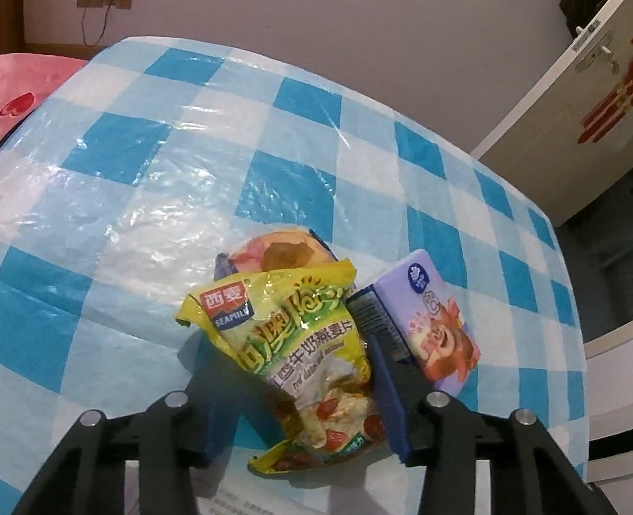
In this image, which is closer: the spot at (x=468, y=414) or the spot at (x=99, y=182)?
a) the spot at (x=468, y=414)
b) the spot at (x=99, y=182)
a
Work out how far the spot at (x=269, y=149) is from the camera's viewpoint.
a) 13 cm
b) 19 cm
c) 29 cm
b
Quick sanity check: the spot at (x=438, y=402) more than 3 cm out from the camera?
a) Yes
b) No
a
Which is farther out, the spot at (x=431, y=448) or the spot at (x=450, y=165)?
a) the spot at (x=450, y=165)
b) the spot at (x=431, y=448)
a
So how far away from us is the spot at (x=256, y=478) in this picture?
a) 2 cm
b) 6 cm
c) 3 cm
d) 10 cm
d
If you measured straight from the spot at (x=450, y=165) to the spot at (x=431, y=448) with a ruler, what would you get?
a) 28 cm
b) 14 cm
a
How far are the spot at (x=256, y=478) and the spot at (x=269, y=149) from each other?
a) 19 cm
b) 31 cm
a
